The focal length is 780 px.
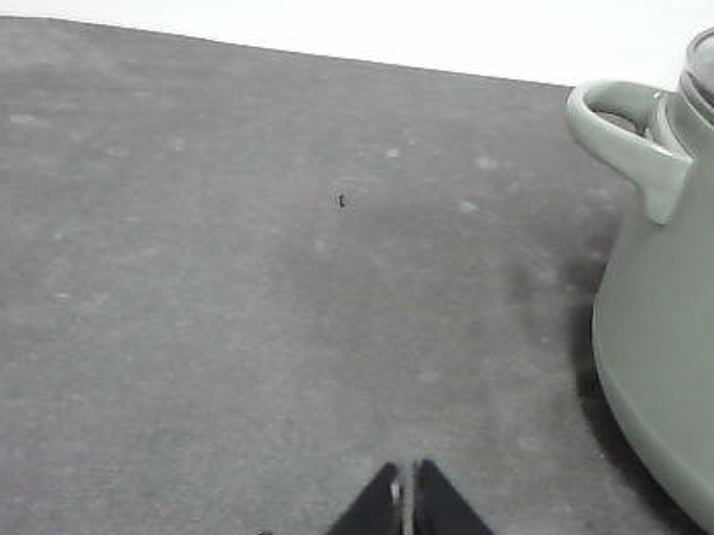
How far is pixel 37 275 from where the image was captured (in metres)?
0.375

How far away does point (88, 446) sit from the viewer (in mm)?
285

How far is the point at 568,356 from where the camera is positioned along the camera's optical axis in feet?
1.166

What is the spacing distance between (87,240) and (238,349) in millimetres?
117

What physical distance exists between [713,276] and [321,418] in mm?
154

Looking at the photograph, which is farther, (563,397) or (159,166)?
(159,166)

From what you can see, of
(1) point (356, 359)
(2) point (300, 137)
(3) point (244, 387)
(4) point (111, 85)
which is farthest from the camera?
(4) point (111, 85)

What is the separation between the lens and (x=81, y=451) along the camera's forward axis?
0.283 meters

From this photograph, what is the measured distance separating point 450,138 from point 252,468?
0.355 meters

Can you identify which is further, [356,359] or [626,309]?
[356,359]

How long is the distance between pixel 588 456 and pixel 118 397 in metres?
0.184

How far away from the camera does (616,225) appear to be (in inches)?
18.81

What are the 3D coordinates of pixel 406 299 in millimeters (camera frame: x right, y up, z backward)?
(24, -16, -386)

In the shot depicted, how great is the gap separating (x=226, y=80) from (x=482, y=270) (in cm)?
31.7

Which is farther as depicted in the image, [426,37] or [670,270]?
[426,37]

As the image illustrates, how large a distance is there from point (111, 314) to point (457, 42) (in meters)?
0.463

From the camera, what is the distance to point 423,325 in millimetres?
368

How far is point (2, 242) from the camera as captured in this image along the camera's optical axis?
39.7 cm

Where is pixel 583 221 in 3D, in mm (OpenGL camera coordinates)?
(141, 29, -479)

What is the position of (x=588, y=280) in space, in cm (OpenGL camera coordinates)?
(12.6, -0.7, -41.6)

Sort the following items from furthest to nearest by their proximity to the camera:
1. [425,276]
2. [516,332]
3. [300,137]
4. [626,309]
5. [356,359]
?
[300,137], [425,276], [516,332], [356,359], [626,309]

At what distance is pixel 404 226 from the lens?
451 mm

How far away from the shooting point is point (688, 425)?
24.4 centimetres
